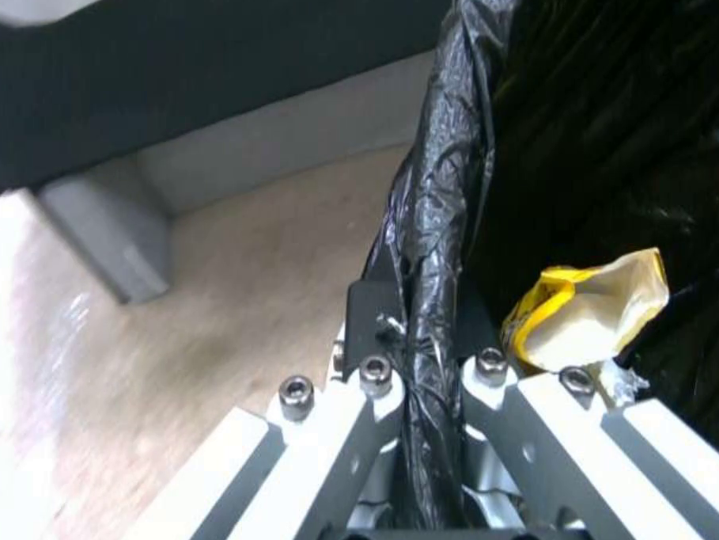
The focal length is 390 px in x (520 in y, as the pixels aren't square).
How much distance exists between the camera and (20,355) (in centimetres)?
52.6

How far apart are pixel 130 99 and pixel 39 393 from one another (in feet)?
1.166

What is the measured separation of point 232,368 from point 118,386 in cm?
15.3

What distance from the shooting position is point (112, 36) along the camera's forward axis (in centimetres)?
28.9

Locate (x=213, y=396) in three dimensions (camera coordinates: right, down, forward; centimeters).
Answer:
(-18.1, 11.8, 47.2)

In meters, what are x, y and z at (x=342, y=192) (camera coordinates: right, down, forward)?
(-0.025, -0.089, 0.596)

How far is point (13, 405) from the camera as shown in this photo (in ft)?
1.612

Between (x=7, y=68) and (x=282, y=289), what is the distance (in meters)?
0.322

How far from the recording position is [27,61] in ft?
0.935

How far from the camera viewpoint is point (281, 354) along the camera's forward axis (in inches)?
19.10

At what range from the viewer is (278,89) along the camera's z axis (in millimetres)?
382

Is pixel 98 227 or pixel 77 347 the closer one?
pixel 98 227

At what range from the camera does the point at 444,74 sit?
13.0cm

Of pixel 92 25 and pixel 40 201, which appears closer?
pixel 92 25

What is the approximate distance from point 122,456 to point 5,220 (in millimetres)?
468

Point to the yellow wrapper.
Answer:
(585, 306)

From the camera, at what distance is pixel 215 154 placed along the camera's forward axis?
0.577 meters

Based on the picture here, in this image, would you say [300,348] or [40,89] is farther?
[300,348]
